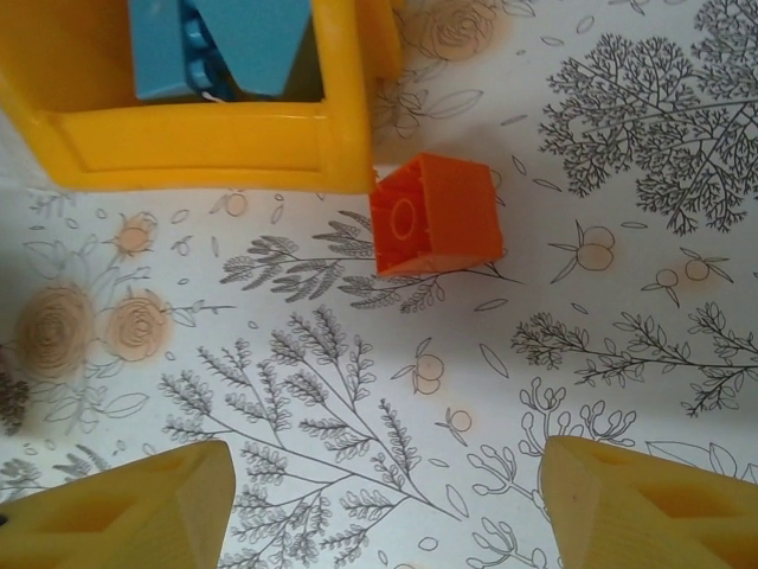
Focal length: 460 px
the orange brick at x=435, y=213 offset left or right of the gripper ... right 1.5 centimetres
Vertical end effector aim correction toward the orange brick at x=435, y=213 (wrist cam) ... up
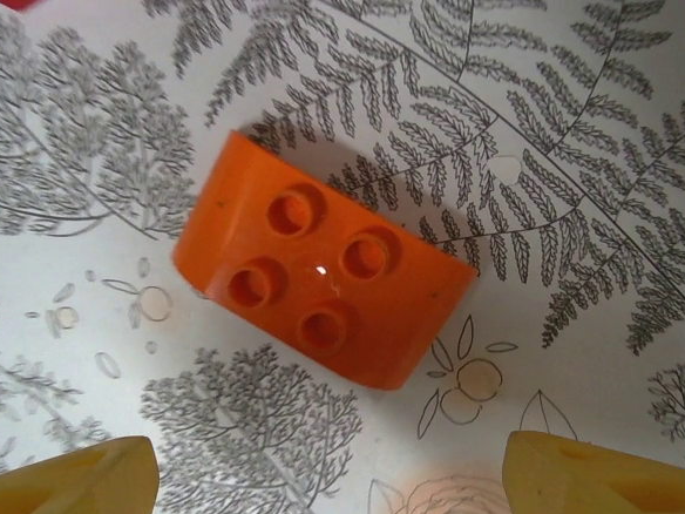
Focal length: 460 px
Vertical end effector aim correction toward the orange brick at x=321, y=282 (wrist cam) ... up
